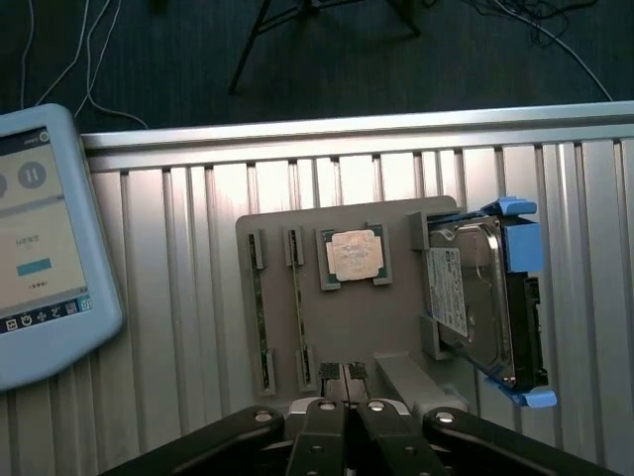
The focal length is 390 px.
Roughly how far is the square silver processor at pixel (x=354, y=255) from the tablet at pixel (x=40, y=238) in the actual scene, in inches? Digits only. 10.8
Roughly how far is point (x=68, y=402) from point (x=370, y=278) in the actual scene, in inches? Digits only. 12.1
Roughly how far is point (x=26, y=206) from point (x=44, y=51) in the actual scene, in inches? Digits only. 47.7
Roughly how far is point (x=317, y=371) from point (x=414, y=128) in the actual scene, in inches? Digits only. 9.7
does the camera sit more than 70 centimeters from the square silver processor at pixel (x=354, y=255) No
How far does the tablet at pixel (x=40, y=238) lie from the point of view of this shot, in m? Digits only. 0.334
